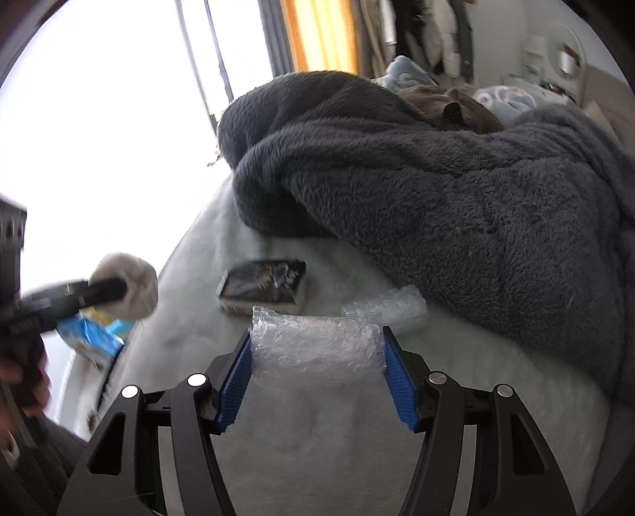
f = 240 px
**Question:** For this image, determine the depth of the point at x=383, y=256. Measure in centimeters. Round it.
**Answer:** ~18 centimeters

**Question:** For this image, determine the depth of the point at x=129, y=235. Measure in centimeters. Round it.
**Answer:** ~103 centimeters

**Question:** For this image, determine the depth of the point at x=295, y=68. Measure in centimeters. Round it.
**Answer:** ~128 centimeters

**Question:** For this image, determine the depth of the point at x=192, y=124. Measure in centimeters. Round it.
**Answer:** ~158 centimeters

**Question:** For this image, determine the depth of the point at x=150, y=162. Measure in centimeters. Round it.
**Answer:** ~116 centimeters

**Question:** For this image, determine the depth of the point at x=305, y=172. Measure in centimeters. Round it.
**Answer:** ~18 centimeters

